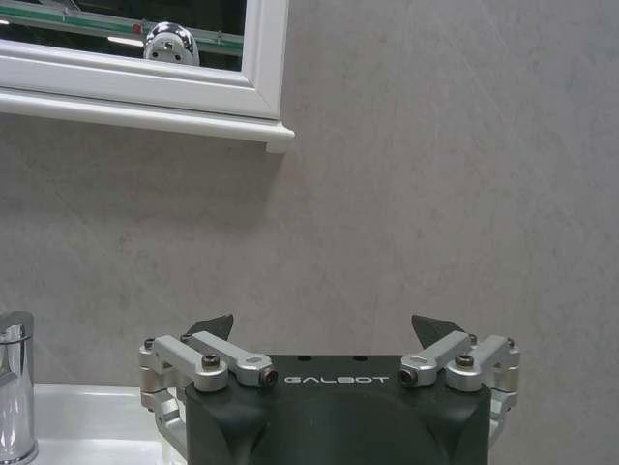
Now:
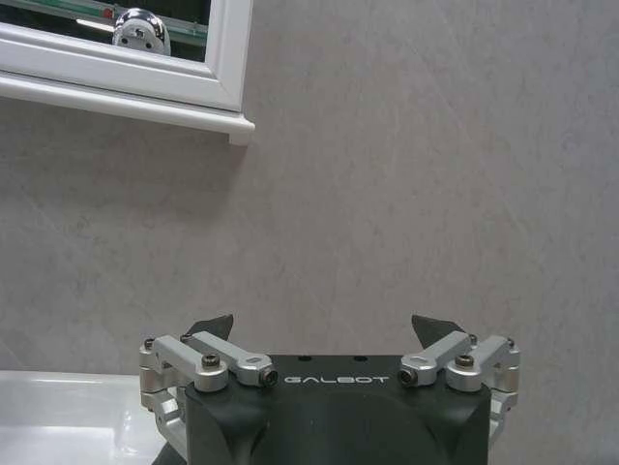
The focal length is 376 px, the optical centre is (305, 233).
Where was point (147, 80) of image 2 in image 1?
[185, 94]
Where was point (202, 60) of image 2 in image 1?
[239, 69]
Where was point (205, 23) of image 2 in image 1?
[235, 32]
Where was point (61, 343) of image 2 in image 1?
[108, 356]
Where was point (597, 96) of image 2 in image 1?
out of view
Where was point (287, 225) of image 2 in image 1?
[327, 232]
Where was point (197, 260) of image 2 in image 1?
[237, 271]
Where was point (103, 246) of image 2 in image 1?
[144, 260]
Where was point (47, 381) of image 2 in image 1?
[96, 394]
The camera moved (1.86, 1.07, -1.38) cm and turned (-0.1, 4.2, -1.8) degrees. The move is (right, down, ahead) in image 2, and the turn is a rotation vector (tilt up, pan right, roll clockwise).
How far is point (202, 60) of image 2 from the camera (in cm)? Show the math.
Same point in image 1: (239, 69)
Lens distortion: small
Without the rotation = (239, 69) rotated by (0.1, -4.2, 1.8) degrees = (215, 63)
Shift in x = 215 − 202 = 13 px
Pixels from centre = 215 − 305 = -90 px
Depth = (focal length × move right − pixels from centre × move ahead) / shift = (376 × 1.86 − (-90) × (-1.38)) / 13 = (699.36 − 124.2) / 13 = 575.16 / 13 = 44.2 cm
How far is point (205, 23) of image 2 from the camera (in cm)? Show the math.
Same point in image 1: (235, 32)
Lens distortion: small
Without the rotation = (235, 32) rotated by (0.1, -4.2, 1.8) degrees = (212, 25)
Shift in x = 212 − 205 = 7 px, too small to triangulate
Depth by eye ≈ 45.4 cm
